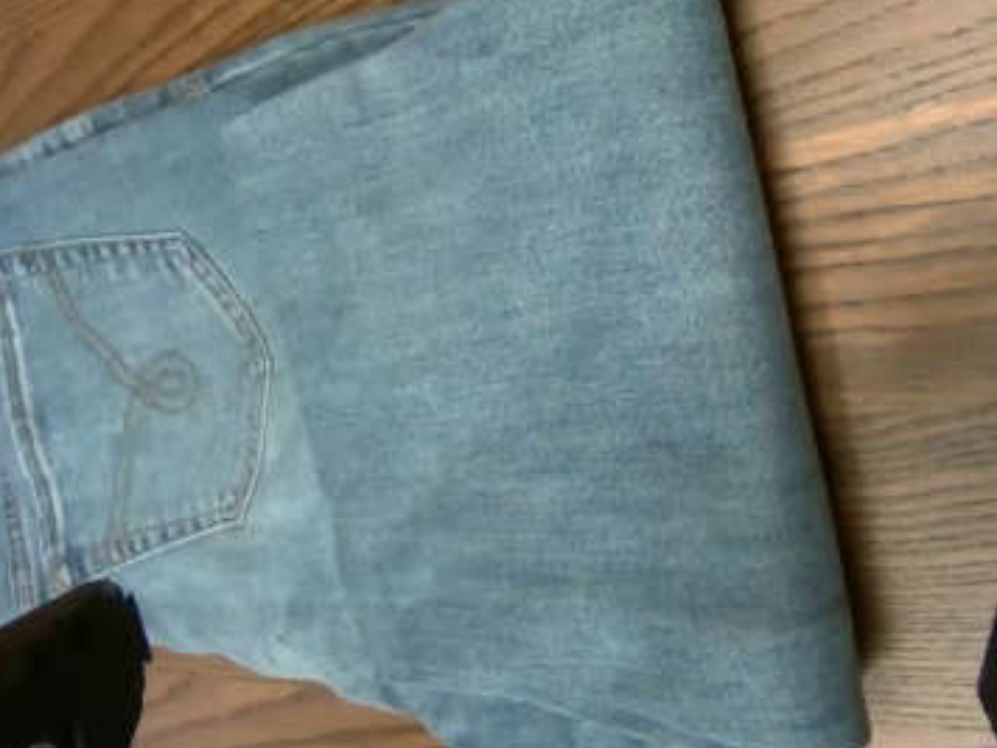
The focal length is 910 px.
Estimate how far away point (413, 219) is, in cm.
26.8
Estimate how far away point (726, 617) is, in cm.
23.7
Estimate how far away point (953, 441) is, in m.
0.23
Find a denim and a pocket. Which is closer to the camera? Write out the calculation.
Denim: pixel (331, 331), depth ≈ 29.2 cm
Pocket: pixel (133, 345), depth ≈ 35.6 cm
Comparison: 29.2 < 35.6
Closer: denim
